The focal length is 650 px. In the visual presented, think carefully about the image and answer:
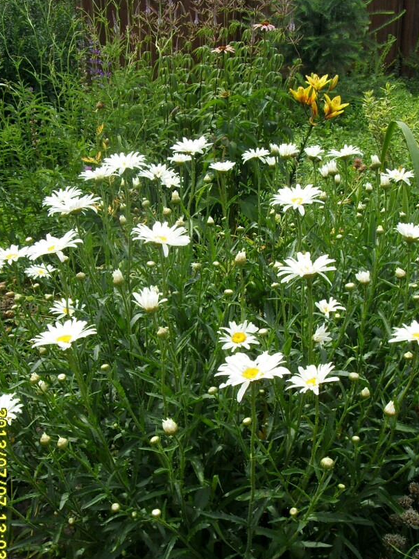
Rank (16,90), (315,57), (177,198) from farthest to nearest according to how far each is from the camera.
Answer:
(315,57), (16,90), (177,198)

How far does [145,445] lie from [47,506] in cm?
51

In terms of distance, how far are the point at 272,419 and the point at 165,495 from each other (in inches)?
13.9

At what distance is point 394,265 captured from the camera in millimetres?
2182

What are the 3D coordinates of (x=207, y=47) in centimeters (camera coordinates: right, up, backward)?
(-2, 145, -411)

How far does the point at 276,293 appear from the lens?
198cm

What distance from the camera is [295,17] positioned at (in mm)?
7749

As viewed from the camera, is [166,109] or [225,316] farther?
[166,109]

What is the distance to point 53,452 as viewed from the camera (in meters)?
1.61

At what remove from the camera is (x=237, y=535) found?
164 cm

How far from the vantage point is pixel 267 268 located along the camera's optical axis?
7.21 ft

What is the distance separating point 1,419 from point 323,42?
7.10 m

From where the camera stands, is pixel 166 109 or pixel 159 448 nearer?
pixel 159 448

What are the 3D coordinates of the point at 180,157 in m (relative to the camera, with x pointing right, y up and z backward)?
(-0.10, 0.42, -2.25)

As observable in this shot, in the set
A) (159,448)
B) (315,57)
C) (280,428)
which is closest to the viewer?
(159,448)

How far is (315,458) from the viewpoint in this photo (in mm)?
1571

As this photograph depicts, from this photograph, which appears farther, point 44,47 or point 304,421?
point 44,47

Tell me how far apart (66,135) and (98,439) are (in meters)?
2.34

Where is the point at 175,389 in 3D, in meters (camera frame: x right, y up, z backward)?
(-0.09, -0.28, -1.67)

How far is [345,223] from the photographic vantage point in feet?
8.62

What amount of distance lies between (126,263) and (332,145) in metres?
4.44

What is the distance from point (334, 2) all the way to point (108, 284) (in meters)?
6.62

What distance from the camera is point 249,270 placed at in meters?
2.21
